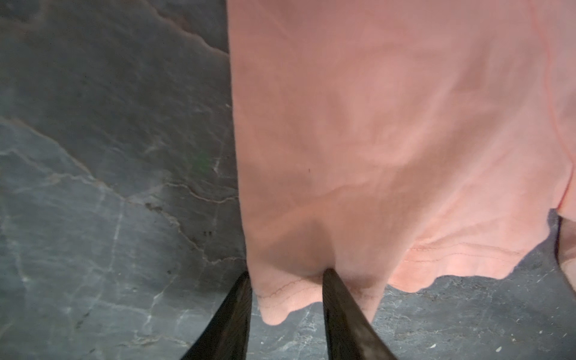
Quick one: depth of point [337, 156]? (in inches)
Roughly 3.2 inches.
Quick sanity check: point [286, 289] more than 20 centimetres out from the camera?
Nope.
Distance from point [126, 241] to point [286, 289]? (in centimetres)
Roughly 7.0 centimetres.
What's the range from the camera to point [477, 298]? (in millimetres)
Roughly 149 millimetres.
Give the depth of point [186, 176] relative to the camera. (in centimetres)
Roughly 7.3 centimetres.
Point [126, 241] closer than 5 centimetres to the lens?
Nope.
